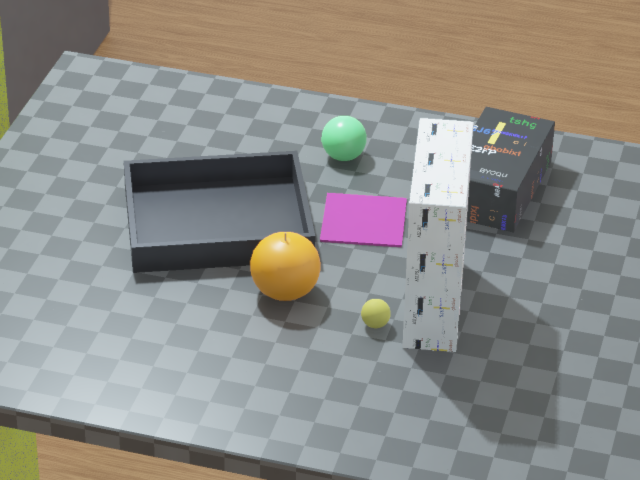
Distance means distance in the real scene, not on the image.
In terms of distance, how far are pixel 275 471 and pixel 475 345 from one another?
11.67 inches

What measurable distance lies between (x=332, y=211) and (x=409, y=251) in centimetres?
30.0

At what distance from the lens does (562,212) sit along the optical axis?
2.606 m

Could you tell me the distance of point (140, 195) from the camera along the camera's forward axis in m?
2.616

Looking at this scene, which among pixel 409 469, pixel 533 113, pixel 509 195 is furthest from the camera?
pixel 533 113

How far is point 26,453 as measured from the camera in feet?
10.909

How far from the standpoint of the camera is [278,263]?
240.9 cm

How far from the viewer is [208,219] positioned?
8.457 ft

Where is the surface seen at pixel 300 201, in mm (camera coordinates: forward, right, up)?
(2573, -24, 46)

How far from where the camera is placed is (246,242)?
8.167 ft

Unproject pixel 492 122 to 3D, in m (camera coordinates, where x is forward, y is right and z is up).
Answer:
(2.652, 0.215, 0.146)

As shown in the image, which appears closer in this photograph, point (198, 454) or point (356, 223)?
point (198, 454)

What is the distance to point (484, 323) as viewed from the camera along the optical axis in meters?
2.429

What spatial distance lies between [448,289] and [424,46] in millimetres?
2223

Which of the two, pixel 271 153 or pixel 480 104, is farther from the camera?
pixel 480 104

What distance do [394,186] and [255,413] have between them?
459mm

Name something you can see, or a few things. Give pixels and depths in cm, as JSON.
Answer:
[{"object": "tray", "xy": [212, 208], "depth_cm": 259.6}, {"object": "ball", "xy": [375, 313], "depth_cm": 239.7}]

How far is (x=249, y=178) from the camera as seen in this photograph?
264.7 cm
